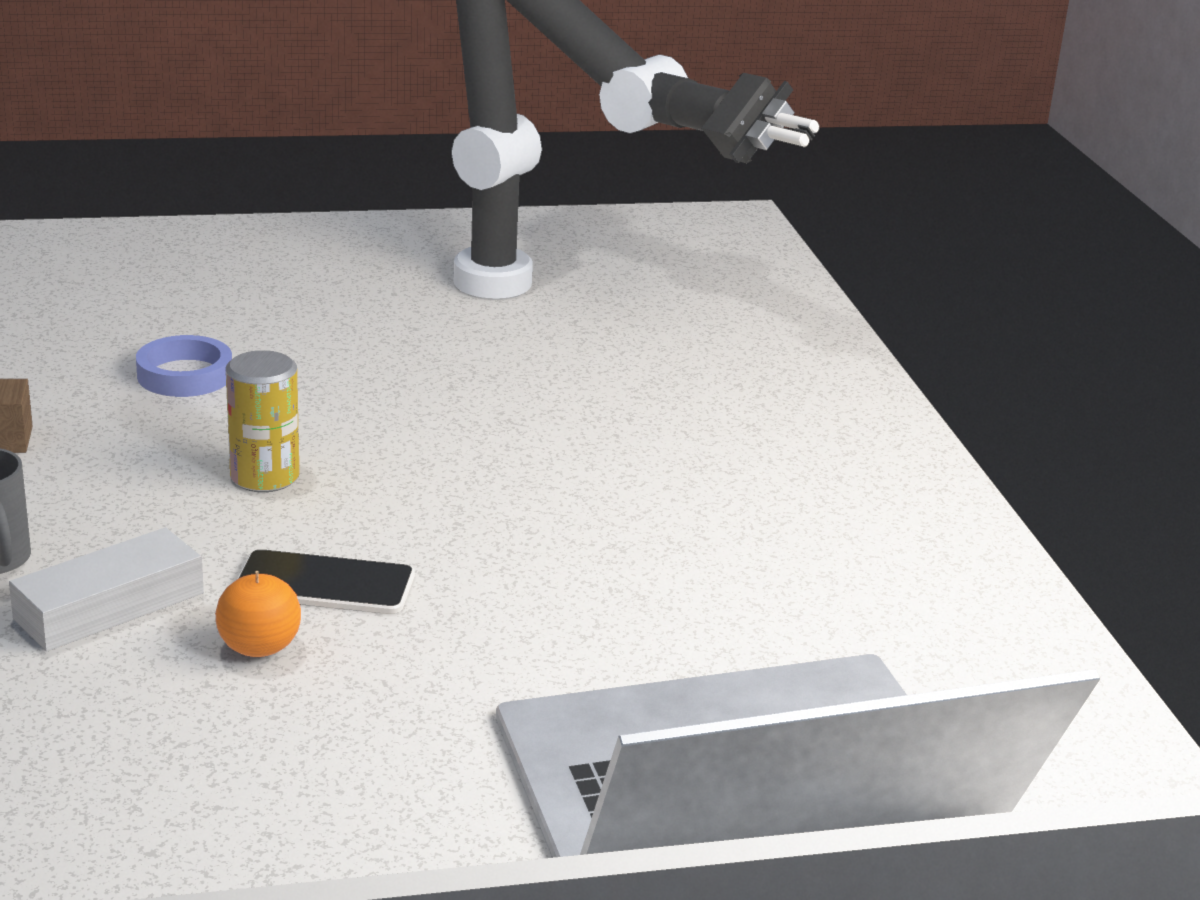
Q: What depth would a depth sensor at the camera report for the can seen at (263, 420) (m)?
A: 1.77
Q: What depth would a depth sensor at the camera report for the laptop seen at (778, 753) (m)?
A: 1.24
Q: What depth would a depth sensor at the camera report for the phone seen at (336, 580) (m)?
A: 1.67
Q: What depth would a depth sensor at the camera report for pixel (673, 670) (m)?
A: 1.59
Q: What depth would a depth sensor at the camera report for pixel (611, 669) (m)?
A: 1.59
